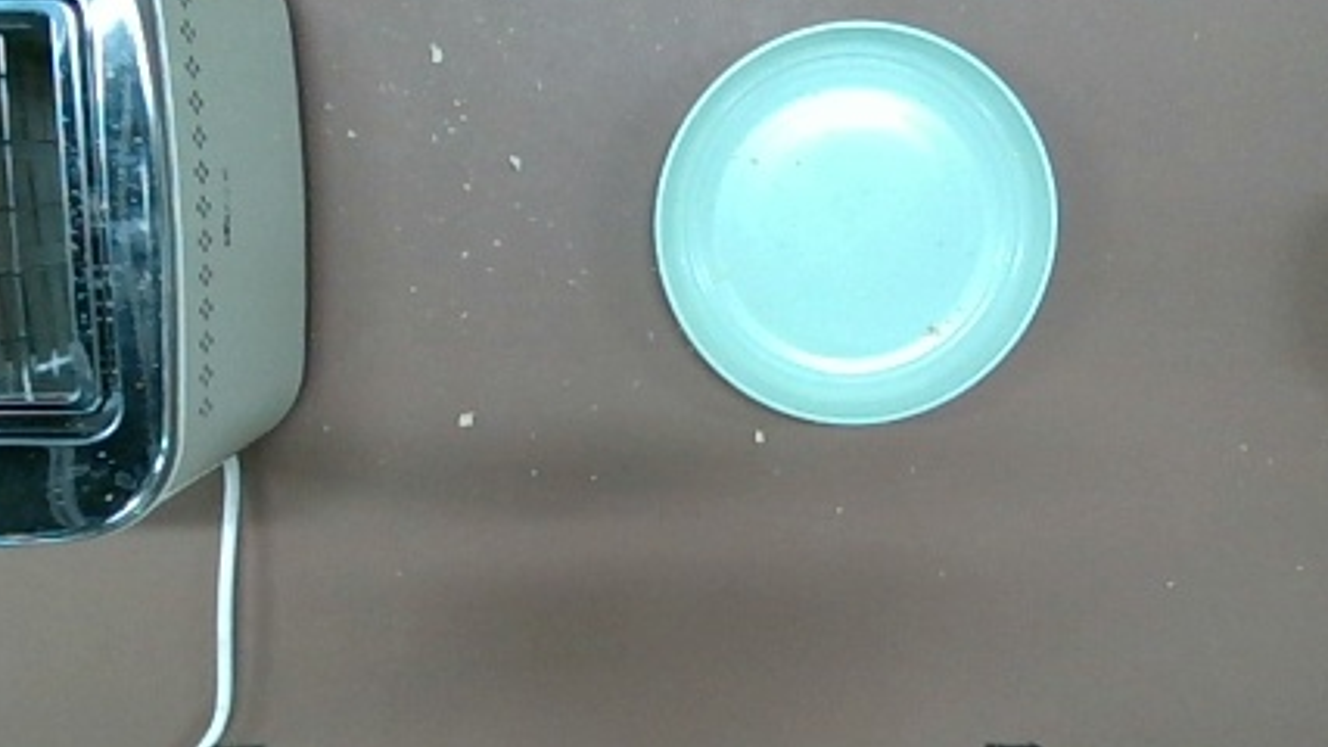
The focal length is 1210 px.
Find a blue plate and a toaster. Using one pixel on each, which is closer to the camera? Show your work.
Blue plate: at (859, 185), depth ≈ 60.6 cm
Toaster: at (7, 122), depth ≈ 44.2 cm
Comparison: 44.2 < 60.6
Answer: toaster
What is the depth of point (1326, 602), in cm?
65.1
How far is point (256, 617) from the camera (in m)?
0.632
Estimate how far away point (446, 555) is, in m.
0.631
